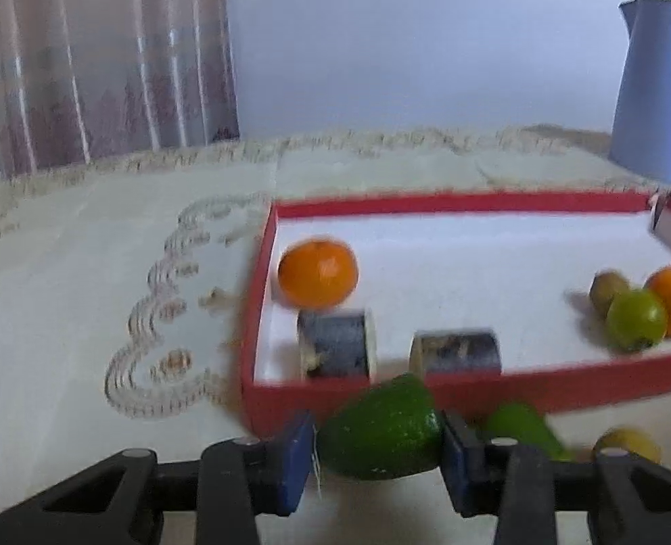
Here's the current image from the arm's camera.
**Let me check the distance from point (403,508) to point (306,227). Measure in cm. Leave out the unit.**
21.8

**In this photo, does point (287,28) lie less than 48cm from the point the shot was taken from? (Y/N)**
N.

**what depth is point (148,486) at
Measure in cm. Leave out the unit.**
8.3

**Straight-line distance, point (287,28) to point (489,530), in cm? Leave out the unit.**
124.2

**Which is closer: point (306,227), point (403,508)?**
point (403,508)

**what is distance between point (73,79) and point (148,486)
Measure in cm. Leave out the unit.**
95.8

